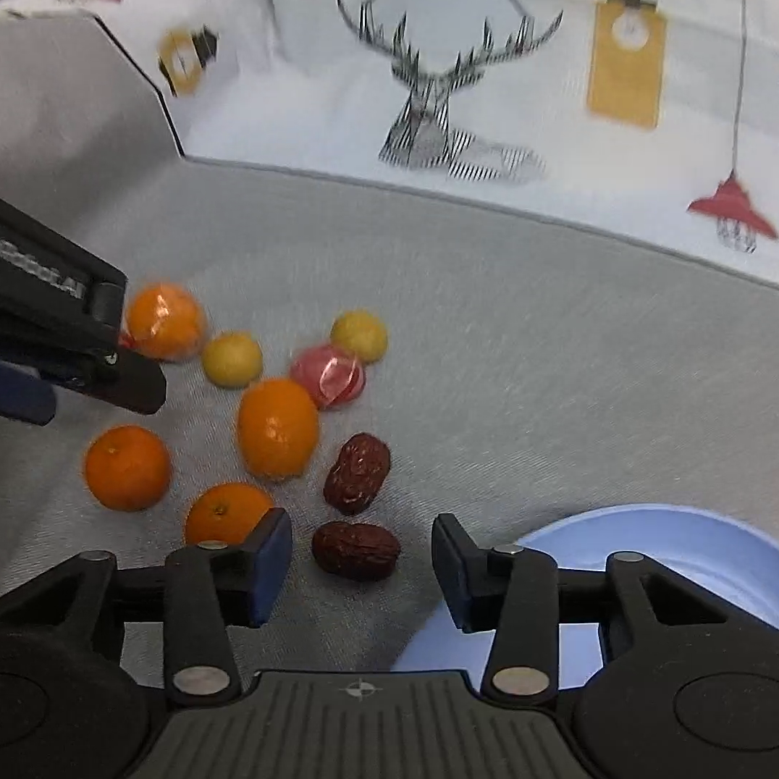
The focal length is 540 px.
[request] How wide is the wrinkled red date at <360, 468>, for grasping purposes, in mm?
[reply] About 21 millimetres.
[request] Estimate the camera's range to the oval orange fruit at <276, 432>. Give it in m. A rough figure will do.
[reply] About 0.21 metres.
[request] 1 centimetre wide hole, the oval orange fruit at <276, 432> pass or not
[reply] No.
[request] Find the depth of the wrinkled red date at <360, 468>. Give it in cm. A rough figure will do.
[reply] About 21 centimetres.
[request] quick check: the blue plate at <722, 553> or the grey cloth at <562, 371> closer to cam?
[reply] The blue plate.
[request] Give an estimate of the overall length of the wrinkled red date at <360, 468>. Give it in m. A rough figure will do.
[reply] About 0.03 metres.
